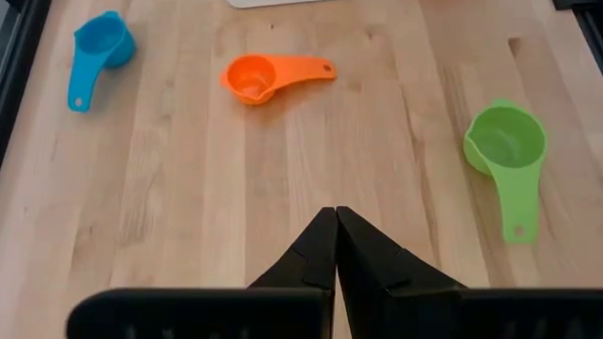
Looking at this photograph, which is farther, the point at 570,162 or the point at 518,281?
the point at 570,162

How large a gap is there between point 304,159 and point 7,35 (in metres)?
0.465

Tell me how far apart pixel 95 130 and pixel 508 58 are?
51.2 cm

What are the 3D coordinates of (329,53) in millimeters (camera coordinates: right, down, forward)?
(35, -147, 412)

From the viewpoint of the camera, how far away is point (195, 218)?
1.152ft

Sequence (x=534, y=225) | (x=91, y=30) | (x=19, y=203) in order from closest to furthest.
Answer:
(x=534, y=225), (x=19, y=203), (x=91, y=30)

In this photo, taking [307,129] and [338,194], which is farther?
[307,129]

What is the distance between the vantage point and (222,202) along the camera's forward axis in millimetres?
355

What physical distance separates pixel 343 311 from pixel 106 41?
43.7cm

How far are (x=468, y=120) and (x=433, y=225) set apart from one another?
0.428ft

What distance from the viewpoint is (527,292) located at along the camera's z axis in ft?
0.114

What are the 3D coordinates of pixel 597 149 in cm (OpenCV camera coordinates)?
(31.4, -2.1, 33.5)

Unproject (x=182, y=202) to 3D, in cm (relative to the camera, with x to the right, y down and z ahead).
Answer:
(-13.0, 3.6, 35.9)

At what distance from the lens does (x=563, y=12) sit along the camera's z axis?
1.321 ft

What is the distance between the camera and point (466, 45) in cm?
39.7

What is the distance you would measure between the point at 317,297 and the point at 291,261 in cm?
3.3

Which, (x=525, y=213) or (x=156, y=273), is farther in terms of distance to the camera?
(x=156, y=273)

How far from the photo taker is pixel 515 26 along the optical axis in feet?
1.317

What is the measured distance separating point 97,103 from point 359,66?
336mm

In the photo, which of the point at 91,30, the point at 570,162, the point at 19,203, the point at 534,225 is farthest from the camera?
the point at 91,30

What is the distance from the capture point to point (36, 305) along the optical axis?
33.4 cm

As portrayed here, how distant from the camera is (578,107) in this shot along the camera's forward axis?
1.163ft

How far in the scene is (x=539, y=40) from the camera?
0.391 metres
